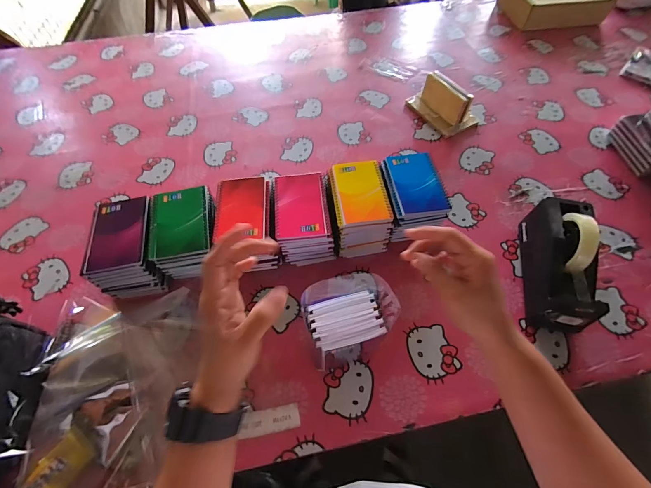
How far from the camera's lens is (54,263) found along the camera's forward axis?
22.74 inches

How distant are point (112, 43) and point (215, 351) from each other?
1.166m

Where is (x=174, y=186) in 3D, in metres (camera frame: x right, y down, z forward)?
(-0.330, -0.126, 0.675)

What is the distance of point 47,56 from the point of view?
938mm

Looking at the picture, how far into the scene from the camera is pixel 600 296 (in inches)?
20.64

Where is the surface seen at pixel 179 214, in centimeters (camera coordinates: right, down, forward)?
(-24.3, -4.8, 51.4)

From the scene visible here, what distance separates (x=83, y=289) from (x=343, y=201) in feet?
1.596

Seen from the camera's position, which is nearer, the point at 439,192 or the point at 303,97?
the point at 439,192

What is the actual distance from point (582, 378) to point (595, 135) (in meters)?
0.586

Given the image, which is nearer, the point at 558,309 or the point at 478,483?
the point at 558,309

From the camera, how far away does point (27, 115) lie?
31.57 inches

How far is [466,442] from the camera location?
2.732 feet

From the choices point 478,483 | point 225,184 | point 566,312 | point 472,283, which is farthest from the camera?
point 478,483

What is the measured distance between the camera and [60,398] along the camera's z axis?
0.430 metres

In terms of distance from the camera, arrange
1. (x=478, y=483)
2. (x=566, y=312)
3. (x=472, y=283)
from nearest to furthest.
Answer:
(x=472, y=283), (x=566, y=312), (x=478, y=483)

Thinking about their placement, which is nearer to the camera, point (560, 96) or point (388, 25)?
point (560, 96)

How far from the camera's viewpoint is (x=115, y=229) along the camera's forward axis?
493mm

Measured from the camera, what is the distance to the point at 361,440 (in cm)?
43.3

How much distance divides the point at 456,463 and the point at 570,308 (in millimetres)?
634

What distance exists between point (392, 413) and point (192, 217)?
0.433 metres

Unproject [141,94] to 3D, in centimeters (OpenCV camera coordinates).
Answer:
(-50.2, -40.8, 84.3)

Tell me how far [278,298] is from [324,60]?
2.880 ft

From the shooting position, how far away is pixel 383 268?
556 mm
